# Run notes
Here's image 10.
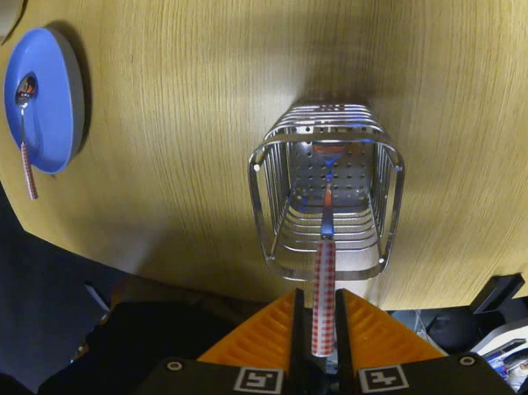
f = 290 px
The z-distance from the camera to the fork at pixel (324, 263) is 0.141 metres.
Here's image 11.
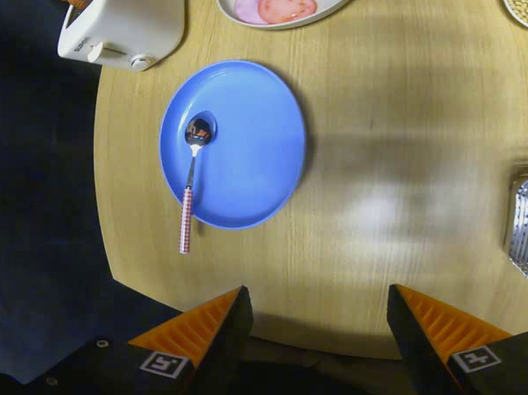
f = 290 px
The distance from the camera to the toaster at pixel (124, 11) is 0.234 metres.
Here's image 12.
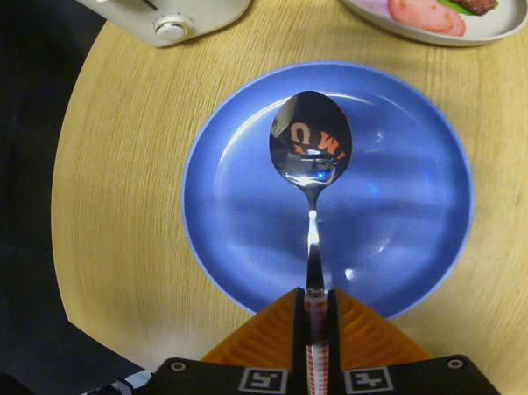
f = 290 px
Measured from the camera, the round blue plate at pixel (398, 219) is 0.182 metres away.
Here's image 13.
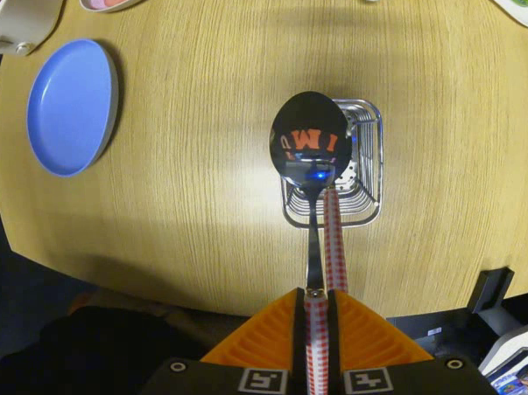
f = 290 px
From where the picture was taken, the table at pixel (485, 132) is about 0.249 metres away.
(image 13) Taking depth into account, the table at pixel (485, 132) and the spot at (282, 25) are 0.272 metres apart.
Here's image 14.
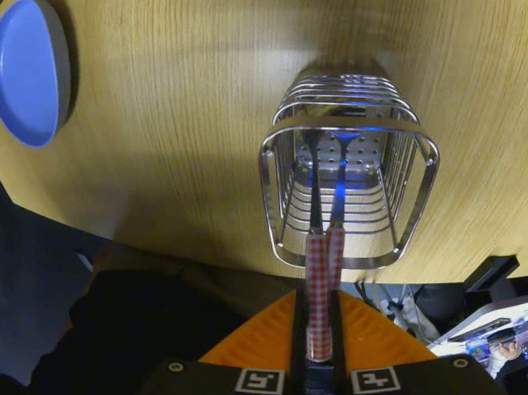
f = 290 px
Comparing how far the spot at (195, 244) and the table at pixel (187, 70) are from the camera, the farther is the spot at (195, 244).
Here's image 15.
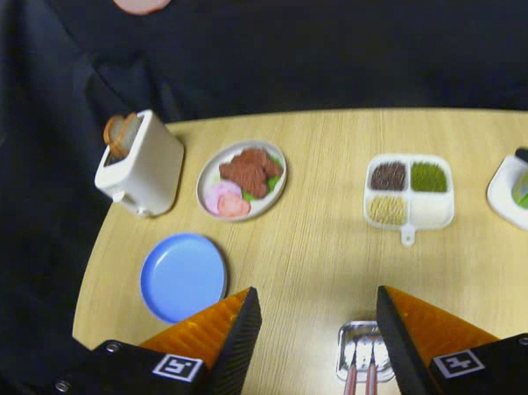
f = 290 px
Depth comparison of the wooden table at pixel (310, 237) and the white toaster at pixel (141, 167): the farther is the white toaster.
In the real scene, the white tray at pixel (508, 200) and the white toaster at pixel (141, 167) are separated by 0.672 metres, point to point.
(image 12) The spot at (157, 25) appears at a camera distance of 0.191 metres.
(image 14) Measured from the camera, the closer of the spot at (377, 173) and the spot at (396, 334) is the spot at (396, 334).
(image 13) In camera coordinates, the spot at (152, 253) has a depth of 0.366 metres.
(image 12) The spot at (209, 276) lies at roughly 0.199 metres from the camera.
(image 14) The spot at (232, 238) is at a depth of 0.343 metres.
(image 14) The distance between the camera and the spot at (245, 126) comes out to 0.225 metres.
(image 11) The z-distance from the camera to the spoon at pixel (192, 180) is 0.337 metres.
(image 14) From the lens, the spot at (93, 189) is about 0.341 metres away.
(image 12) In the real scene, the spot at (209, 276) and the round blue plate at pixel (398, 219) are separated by 0.141 metres, point to point.
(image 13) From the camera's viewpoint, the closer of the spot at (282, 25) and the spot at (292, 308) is the spot at (292, 308).
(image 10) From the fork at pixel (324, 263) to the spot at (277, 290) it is 0.243 metres.
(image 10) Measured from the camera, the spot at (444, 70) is 0.164 metres away.
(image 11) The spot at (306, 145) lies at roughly 0.295 metres from the camera.
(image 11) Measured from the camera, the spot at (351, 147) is 0.274 metres away.
